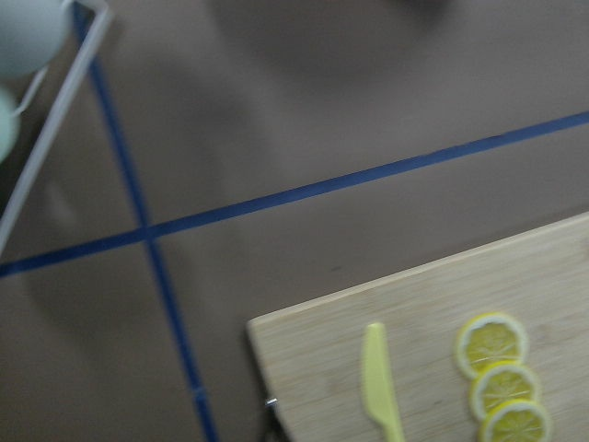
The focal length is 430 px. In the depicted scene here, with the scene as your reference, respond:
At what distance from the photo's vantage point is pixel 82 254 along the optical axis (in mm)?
327

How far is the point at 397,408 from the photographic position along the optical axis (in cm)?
33.8

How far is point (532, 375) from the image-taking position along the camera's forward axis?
0.346 m

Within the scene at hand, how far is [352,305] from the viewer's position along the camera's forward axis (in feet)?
1.095

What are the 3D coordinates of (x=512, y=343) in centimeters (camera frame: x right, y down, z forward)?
(17.5, 9.7, 34.5)

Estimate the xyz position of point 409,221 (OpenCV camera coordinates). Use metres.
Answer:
(0.094, -0.002, 0.351)

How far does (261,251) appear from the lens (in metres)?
0.340

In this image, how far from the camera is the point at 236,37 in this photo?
335mm

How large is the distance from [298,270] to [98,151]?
0.588ft

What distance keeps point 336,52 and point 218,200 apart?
0.495ft

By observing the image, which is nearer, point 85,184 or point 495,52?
point 85,184

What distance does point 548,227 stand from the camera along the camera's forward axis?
1.167 ft

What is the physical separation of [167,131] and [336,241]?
15.9 centimetres

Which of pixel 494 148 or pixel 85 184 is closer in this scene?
pixel 85 184

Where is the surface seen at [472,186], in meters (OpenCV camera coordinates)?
(0.148, -0.031, 0.356)

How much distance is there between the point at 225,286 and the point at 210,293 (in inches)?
0.49

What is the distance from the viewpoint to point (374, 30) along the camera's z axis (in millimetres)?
346

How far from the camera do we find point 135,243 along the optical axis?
0.331m

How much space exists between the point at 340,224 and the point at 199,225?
11.3 centimetres

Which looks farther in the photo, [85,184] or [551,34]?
[551,34]

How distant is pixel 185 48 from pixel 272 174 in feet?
0.387
